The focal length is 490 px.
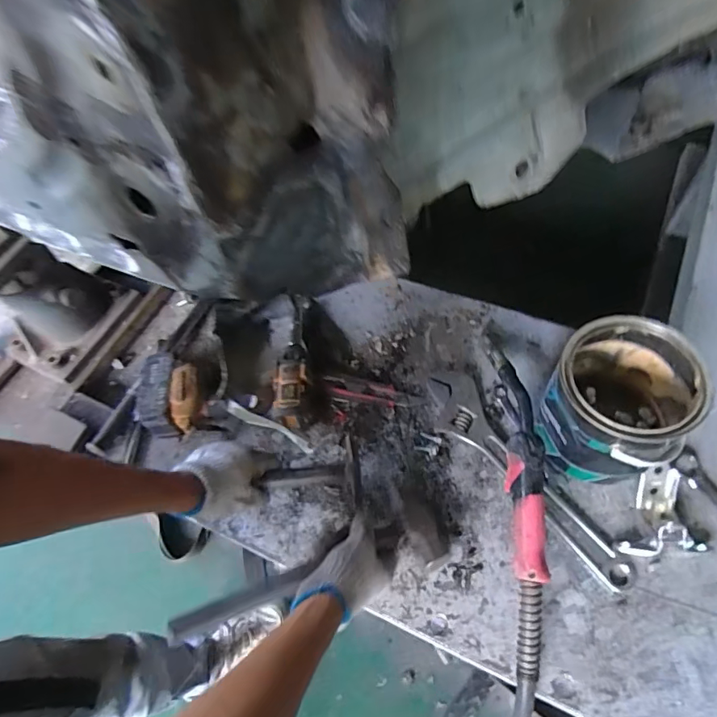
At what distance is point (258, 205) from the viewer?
307 millimetres

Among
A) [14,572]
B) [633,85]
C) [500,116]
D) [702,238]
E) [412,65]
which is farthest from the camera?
[14,572]

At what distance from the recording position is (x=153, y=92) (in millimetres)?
229

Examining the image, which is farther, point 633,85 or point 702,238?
point 702,238

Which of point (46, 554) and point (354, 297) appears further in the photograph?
point (46, 554)

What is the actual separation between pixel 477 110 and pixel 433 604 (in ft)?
1.734

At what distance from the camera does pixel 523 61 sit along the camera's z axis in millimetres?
393

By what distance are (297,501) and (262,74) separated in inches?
21.08

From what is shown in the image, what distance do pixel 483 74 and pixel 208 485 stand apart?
460mm

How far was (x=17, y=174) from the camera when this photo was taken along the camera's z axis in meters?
0.400

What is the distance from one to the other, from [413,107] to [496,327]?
19.43 inches

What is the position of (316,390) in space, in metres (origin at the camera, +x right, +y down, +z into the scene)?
(-0.061, 0.051, 0.734)

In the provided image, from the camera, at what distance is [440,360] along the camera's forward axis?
0.754 metres

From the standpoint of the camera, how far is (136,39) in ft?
0.685

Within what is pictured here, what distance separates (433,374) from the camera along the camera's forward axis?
29.07 inches

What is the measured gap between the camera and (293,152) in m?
0.307

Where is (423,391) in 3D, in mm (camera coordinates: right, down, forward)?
(99, 53, 734)

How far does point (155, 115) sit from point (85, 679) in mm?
677

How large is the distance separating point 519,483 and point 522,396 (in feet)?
0.365

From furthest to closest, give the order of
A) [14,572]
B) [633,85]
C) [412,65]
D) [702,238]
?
1. [14,572]
2. [702,238]
3. [633,85]
4. [412,65]

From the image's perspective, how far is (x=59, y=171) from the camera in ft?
1.169

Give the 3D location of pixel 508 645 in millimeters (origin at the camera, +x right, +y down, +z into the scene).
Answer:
(175, 336, 544)

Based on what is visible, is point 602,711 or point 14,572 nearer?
point 602,711
